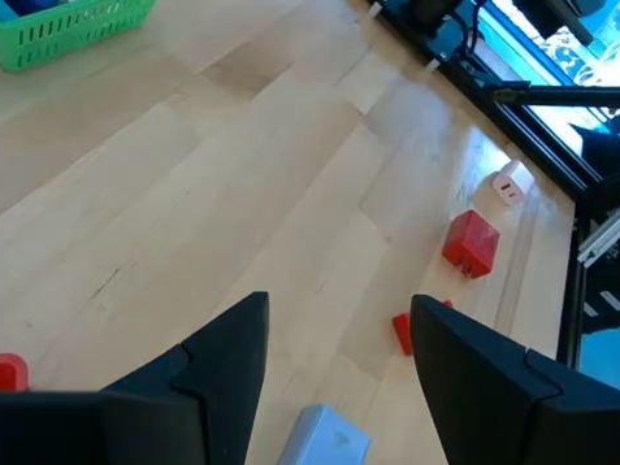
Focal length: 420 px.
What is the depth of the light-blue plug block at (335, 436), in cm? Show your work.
Physical span: about 5.2 cm
Edge pixels: (290, 436), (368, 436)
Span in pixels = 368 - 290 = 78 px
Distance from the camera = focal length * physical span / span in pixels = 420 * 5.2 / 78 = 28.0 cm
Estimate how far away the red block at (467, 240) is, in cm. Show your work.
Physical span: about 5.7 cm
Edge pixels: (450, 226), (493, 263)
Span in pixels = sqrt((493 - 450)^2 + (263 - 226)^2) = 57 px
Distance from the camera = focal length * physical span / span in pixels = 420 * 5.7 / 57 = 42.0 cm
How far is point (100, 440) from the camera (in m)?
0.04
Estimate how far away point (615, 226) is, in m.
0.54
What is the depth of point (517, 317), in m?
0.45
